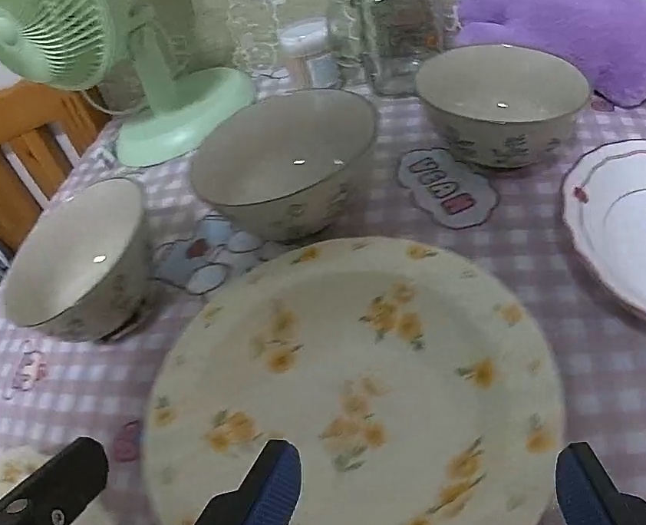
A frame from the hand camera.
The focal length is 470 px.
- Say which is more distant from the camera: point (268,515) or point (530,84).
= point (530,84)
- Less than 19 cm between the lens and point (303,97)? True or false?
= False
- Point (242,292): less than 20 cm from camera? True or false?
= False
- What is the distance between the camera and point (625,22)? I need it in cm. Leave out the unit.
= 32.5
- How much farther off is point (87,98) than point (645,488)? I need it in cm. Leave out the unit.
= 43.3
